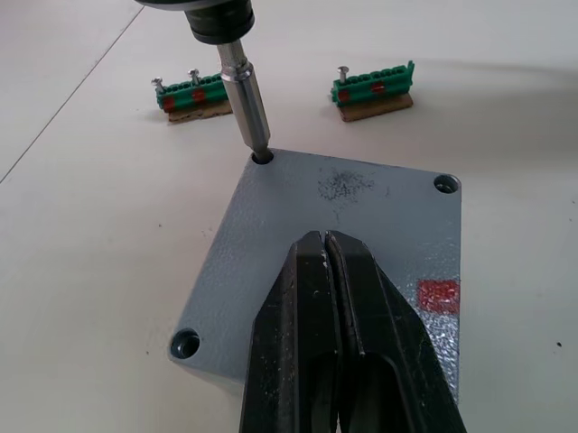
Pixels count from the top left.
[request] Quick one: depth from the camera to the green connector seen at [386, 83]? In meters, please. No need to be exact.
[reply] 0.21 meters.
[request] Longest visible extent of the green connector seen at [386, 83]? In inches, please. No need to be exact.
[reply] 2 inches.
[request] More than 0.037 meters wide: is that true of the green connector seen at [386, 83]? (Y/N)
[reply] N.
